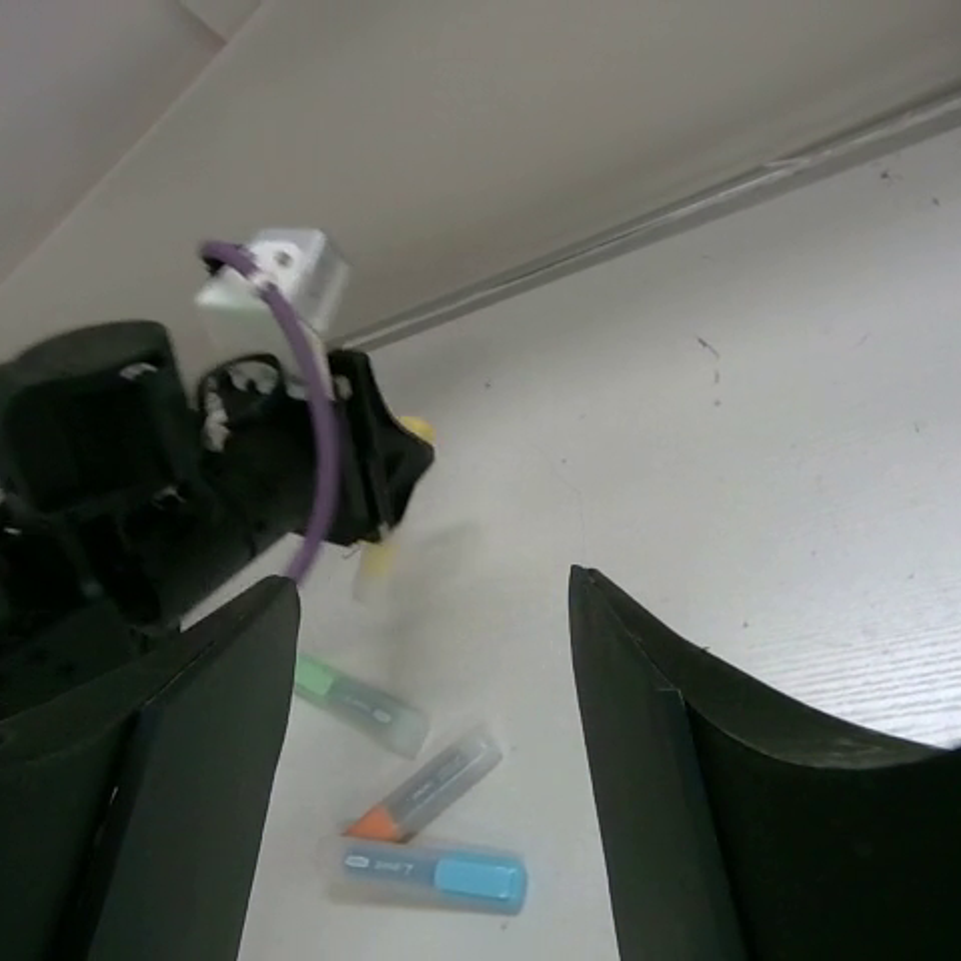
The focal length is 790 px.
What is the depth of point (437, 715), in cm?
48.3
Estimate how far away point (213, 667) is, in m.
0.099
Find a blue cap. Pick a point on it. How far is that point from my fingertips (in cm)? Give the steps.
Where the fingertips would meet: at (432, 589), depth ≈ 14.9 cm
Blue cap: at (489, 879), depth ≈ 40.4 cm
Ahead = object depth - fingertip depth = 40.4 - 14.9 = 25.5 cm
Right of the fingertips ≈ 2.0 cm
Down from the fingertips ≈ 18.3 cm
Distance = √(ahead² + right² + down²) = √(25.5² + 2.0² + 18.3²) = 31.5 cm
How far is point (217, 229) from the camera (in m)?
0.634
